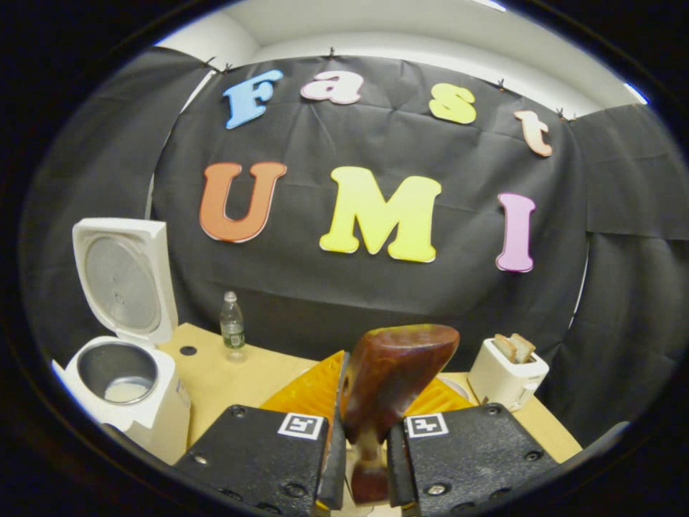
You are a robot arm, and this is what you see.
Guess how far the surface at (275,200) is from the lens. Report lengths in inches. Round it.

27 in

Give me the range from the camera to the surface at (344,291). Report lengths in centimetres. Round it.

69 cm

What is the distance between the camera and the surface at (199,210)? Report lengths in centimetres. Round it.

64 cm

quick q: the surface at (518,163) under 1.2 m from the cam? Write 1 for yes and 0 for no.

1

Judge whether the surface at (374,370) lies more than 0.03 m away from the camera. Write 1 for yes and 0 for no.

1

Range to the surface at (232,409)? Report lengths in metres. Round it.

0.07 m

